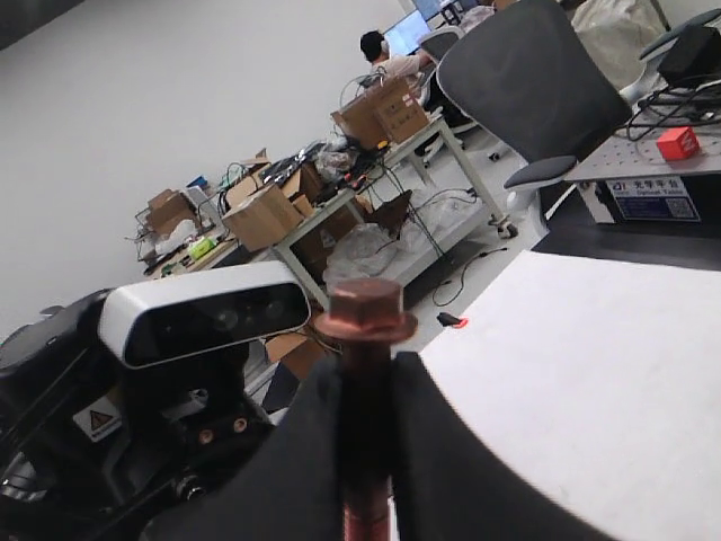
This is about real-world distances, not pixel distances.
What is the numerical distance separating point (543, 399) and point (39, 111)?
3.806m

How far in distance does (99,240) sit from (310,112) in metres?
1.652

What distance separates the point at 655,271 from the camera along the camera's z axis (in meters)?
0.656

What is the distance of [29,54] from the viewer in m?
3.452

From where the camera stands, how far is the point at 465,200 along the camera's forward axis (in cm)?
270.9

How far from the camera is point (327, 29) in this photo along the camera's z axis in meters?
3.812

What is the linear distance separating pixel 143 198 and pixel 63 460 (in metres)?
3.757

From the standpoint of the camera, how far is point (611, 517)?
433 millimetres

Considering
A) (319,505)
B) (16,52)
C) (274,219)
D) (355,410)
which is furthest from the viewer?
(16,52)

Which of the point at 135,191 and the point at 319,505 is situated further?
the point at 135,191

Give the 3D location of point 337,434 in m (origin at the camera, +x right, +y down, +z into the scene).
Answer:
(-0.005, 0.034, 0.099)

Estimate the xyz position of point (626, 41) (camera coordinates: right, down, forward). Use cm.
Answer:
(162.8, -127.2, 345.1)

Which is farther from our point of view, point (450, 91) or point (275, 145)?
point (275, 145)

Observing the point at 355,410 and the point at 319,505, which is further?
the point at 355,410

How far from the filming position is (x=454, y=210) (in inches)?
105.84

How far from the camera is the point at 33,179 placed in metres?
3.542

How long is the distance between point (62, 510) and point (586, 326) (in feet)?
1.847

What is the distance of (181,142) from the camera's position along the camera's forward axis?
3711mm

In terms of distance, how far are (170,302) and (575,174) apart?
80.8 centimetres

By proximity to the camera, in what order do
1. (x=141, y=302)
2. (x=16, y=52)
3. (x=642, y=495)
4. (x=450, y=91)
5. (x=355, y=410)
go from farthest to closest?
1. (x=16, y=52)
2. (x=450, y=91)
3. (x=642, y=495)
4. (x=141, y=302)
5. (x=355, y=410)

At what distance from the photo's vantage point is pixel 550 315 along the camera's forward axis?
2.275 ft

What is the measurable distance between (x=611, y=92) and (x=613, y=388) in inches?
56.88

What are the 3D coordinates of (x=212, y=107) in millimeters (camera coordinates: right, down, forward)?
(-1016, -930, 3715)
